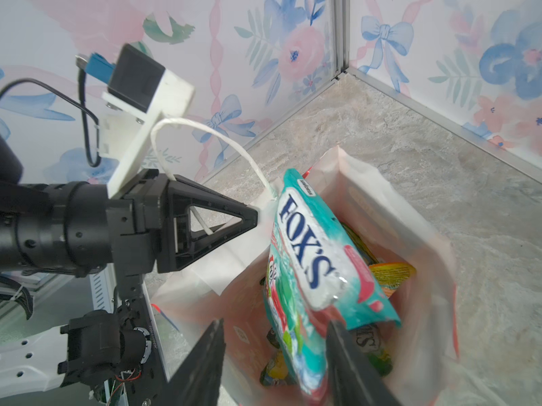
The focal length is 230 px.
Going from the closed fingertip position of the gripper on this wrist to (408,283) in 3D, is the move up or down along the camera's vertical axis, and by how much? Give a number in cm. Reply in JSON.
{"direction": "down", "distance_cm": 2.7}

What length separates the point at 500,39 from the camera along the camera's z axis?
1.156ft

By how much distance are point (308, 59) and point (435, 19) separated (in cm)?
29.3

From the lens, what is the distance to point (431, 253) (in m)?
0.162

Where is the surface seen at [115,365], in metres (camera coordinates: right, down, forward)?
(-0.247, 0.244, 0.366)

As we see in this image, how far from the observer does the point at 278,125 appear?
2.007 feet

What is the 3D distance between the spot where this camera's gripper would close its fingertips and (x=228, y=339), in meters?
0.178

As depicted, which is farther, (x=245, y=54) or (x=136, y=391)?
(x=245, y=54)

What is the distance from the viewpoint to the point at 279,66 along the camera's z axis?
0.584 meters

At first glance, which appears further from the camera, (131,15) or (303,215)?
(131,15)

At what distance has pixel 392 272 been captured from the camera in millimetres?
226

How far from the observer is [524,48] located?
33.6cm

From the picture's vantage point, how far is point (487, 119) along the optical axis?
429 mm

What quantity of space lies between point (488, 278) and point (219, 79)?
24.00 inches

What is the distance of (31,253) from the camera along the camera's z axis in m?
0.149

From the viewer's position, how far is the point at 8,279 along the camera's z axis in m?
0.537

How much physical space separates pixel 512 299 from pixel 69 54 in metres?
0.749

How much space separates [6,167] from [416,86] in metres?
0.662

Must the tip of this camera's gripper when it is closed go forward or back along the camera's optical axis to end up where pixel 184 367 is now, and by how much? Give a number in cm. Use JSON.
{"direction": "back", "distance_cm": 2.6}

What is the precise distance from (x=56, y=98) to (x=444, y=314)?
579 mm

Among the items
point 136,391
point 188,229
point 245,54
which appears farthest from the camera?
point 245,54

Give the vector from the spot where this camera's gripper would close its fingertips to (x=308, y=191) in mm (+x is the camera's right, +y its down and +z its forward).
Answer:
(24, -58, 55)

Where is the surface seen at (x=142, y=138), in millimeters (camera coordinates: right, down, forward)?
(-85, -40, 153)

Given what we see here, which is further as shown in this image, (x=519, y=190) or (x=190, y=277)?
(x=519, y=190)

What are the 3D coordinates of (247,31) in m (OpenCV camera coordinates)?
(-0.050, -0.345, 0.489)

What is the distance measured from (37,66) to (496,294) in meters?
0.757

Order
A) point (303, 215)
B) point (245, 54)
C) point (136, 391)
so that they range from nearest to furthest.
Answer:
point (303, 215) → point (136, 391) → point (245, 54)
